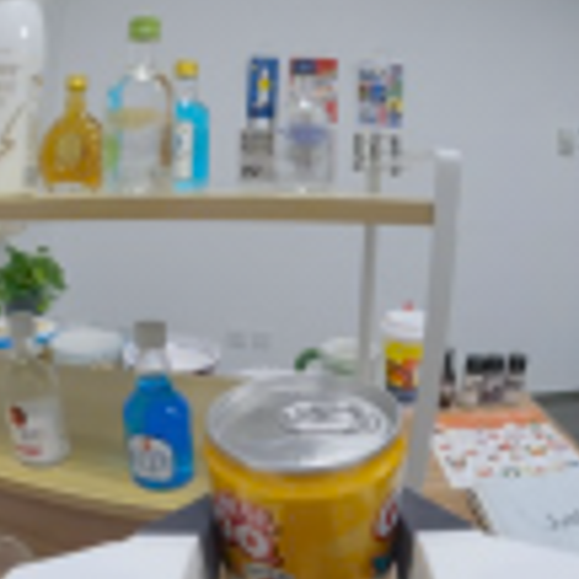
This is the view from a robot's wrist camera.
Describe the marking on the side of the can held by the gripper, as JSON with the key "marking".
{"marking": "red and white lettering"}
Where along the depth axis is the spot at pixel (158, 415), counting from the camera?
0.8ft
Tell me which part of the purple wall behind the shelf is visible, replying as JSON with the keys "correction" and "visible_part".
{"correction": "the wall is pale grey, not purple", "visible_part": "the area behind and to the right of the shelf"}
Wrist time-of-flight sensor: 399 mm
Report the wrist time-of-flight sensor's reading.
It reads 399 mm.
camera-to-point at (554, 340) minus camera-to-wooden counter at pixel (72, 528)?
5.8ft
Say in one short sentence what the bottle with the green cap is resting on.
The bottle with the green cap is on the upper shelf.
What's the depth of the point at (270, 554) in this frame?
0.3ft
camera to the orange can at pixel (302, 528) distance pls
0.3ft
